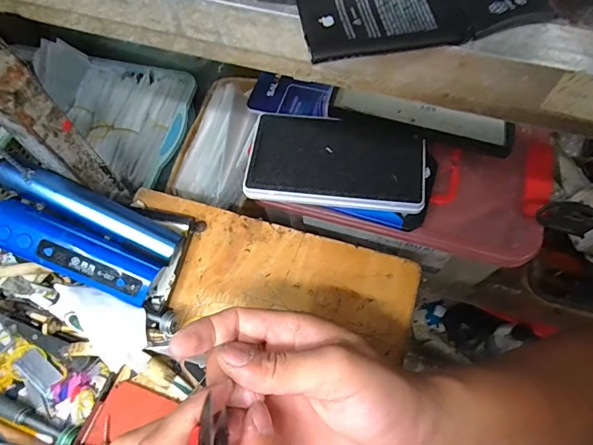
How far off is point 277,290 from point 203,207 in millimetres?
111

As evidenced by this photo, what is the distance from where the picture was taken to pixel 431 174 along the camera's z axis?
422 mm

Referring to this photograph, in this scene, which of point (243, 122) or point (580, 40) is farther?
point (243, 122)

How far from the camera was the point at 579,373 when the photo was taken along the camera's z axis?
0.28 metres

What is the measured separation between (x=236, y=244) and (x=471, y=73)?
26.0 centimetres

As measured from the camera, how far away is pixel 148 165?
541 millimetres

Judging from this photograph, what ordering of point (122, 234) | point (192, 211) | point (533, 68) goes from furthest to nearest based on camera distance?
point (192, 211)
point (122, 234)
point (533, 68)

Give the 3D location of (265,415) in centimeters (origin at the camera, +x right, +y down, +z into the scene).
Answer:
(-1.6, 10.1, 21.8)

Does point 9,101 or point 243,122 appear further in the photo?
point 243,122

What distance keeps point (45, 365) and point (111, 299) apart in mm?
76

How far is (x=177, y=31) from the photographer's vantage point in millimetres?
215

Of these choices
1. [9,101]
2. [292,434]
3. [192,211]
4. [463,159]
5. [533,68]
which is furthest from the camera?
[463,159]

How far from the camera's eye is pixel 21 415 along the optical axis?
12.82 inches

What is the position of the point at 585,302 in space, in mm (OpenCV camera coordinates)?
(315, 88, 438)

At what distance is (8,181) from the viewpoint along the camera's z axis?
339mm

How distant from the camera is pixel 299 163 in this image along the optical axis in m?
0.43

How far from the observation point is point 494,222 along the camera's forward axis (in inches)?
16.48

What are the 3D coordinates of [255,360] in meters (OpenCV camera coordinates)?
(-0.022, 0.073, 0.222)

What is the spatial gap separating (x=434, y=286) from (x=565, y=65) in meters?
0.40

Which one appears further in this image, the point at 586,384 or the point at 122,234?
the point at 122,234

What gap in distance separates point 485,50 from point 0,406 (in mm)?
403

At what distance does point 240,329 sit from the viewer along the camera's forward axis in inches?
9.95
